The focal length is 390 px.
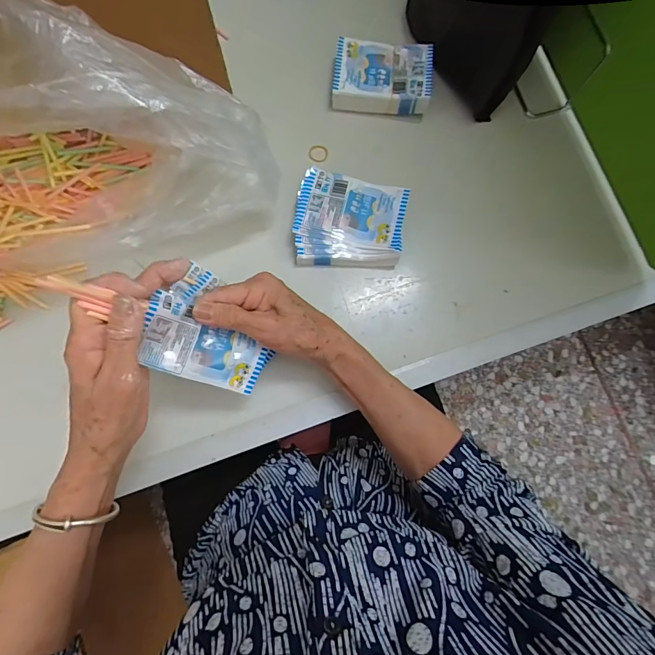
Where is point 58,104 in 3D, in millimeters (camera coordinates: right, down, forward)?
(-152, -126, 222)

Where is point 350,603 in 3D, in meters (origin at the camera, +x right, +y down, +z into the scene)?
(0.015, 0.181, 0.255)

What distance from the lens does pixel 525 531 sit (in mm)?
290

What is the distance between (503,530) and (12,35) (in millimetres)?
444

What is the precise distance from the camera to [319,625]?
0.239m

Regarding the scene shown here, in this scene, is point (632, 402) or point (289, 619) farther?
point (632, 402)

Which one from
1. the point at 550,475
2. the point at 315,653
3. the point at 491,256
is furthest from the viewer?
the point at 550,475

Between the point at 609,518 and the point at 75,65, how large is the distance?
4.473 ft

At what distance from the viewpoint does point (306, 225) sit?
1.290 ft

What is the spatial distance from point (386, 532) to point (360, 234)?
27.1cm

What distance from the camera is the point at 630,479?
3.455 ft

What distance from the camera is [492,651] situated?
0.215 metres

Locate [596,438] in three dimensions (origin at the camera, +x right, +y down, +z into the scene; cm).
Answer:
(74.3, 30.7, 107.1)

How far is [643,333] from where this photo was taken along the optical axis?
3.594 ft

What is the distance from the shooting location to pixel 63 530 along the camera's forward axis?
263 mm

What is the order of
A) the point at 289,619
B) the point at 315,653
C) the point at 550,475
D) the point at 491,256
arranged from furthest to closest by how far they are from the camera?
the point at 550,475, the point at 491,256, the point at 289,619, the point at 315,653

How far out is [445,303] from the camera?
0.411m

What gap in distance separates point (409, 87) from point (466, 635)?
0.479 m

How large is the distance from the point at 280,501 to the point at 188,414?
0.132m

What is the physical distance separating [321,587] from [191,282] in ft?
0.948

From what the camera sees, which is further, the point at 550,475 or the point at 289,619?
the point at 550,475

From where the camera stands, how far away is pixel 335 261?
402mm

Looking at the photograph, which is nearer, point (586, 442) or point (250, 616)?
point (250, 616)
